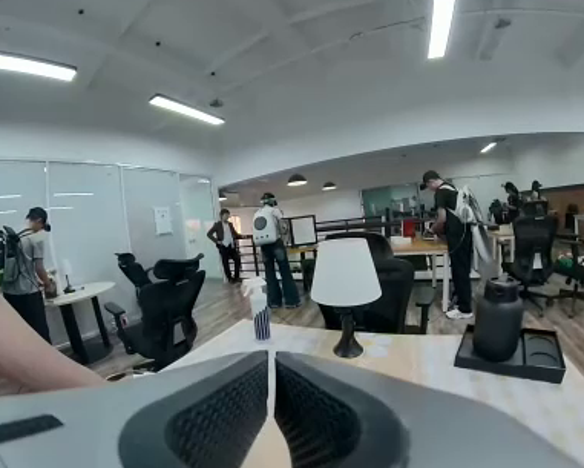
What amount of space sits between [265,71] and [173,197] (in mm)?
2633

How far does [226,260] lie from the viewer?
4.598 meters

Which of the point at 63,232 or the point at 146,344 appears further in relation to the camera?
the point at 63,232

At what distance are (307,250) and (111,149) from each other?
11.014 ft

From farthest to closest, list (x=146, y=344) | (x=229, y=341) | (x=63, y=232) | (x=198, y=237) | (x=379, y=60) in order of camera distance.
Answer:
(x=198, y=237), (x=379, y=60), (x=63, y=232), (x=146, y=344), (x=229, y=341)

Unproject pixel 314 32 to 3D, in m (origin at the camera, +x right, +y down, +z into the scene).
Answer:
(0.360, -2.768, 2.644)

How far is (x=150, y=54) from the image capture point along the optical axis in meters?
2.347

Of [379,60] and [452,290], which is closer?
[452,290]

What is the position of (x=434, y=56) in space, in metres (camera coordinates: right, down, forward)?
(1.564, -1.916, 1.968)

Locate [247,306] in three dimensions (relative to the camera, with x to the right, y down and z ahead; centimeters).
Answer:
(-65.7, 107.6, 331.4)

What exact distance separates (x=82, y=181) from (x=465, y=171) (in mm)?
6517

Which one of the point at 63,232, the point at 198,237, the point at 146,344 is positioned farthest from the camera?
the point at 198,237

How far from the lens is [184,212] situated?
13.160 feet

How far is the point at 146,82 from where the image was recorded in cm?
278.1

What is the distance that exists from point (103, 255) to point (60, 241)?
618 mm

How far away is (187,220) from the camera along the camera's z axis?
4070mm

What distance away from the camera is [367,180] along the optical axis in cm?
491.2

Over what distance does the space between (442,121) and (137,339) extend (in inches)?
171.62

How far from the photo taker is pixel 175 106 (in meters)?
2.516

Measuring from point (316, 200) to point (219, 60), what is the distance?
3.508 m

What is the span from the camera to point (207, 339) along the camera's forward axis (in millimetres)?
2269

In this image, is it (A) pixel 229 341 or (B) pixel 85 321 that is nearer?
(A) pixel 229 341

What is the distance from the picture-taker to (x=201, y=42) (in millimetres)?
2475
